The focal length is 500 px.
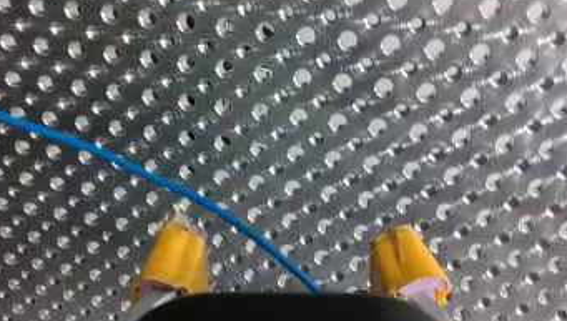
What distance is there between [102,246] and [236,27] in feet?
0.527

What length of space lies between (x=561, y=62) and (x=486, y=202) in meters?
0.074

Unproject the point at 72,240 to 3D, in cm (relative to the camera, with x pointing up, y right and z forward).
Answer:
(-4.9, -13.1, 31.1)

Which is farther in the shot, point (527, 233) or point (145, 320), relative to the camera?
point (527, 233)

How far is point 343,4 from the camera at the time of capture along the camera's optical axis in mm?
232

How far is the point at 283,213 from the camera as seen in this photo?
277 millimetres

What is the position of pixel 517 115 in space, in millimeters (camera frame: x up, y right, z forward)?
(21, 109, 235)

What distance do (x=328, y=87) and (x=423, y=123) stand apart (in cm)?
5.0

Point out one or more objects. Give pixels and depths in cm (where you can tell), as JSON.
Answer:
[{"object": "perforated counter", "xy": [468, 77], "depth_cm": 23.3}, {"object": "blue cable", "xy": [95, 150]}]

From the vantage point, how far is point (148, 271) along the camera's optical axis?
0.111m

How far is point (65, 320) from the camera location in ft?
1.104

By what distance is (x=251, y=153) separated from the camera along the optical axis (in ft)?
0.875

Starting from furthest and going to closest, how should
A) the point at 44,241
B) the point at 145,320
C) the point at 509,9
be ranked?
the point at 44,241, the point at 509,9, the point at 145,320

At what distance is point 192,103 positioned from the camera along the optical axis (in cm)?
26.8

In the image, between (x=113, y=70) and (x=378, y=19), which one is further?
(x=113, y=70)

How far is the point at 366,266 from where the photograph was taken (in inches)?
10.96

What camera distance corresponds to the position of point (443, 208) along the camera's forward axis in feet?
0.853
